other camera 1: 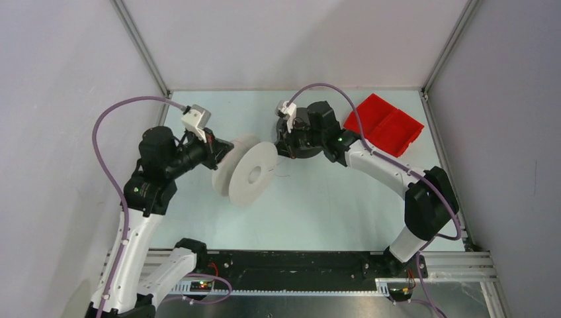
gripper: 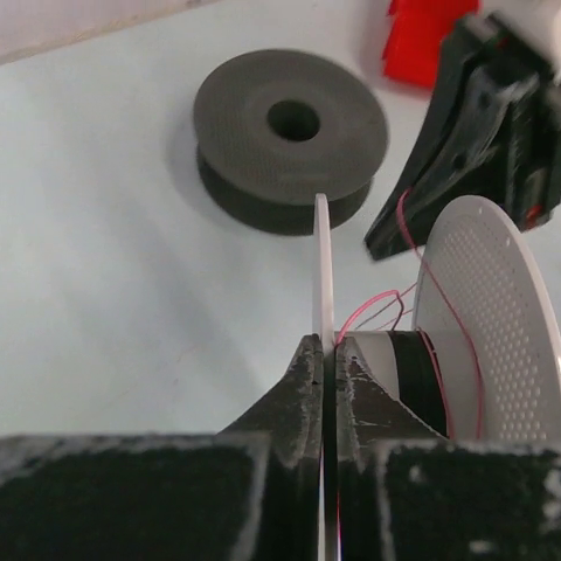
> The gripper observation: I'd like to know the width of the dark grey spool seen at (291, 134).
Roughly 189 millimeters.
